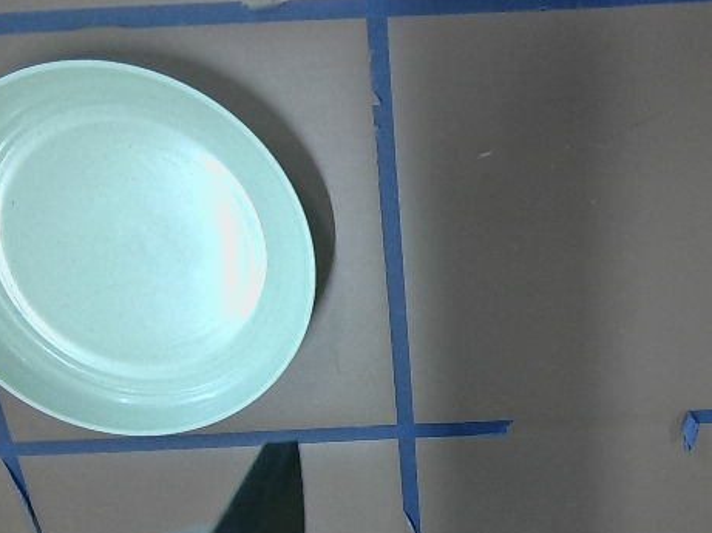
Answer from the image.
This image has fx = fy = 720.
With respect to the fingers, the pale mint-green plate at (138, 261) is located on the left.
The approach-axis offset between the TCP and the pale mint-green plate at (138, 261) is 0.225 metres.
